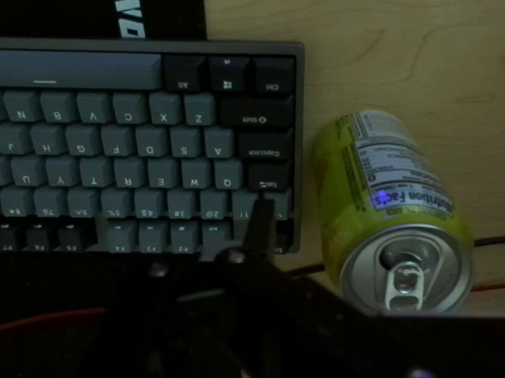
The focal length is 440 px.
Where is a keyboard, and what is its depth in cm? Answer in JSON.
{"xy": [83, 146], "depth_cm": 25.3}
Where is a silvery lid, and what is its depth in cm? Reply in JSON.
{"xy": [448, 274], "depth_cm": 18.5}
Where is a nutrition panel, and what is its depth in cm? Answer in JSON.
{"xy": [396, 170], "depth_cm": 20.2}
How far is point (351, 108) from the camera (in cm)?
27.9
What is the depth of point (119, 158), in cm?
26.0
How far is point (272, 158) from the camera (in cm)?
26.6
